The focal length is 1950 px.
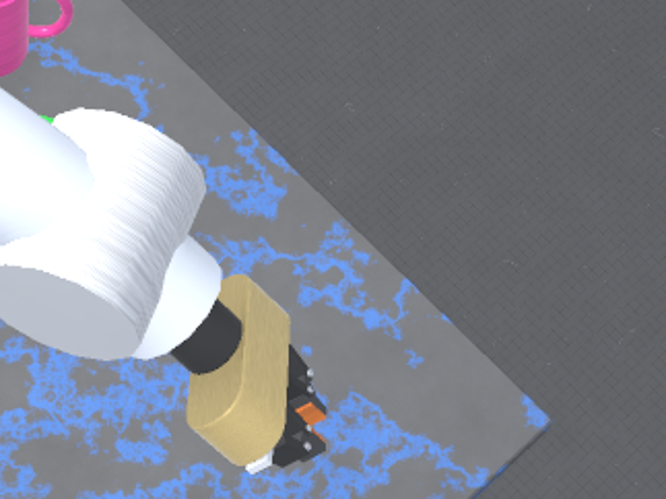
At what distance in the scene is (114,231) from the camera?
3.498ft

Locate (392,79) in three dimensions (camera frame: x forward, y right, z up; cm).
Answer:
(277.1, 8.5, 24.1)

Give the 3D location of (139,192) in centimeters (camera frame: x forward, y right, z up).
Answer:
(108.1, -10.7, 3.1)

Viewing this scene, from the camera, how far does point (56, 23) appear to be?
1.641 metres

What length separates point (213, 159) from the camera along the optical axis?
1.652 metres

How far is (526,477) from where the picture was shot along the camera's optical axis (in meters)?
2.527

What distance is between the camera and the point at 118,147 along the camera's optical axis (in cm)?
108.7

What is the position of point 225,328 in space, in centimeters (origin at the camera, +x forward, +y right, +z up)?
(114.9, -6.3, -4.7)

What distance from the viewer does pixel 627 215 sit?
2.728 m

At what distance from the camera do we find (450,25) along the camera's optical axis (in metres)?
2.827

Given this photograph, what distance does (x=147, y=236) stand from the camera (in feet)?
3.539

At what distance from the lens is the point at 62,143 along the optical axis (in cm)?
107.1
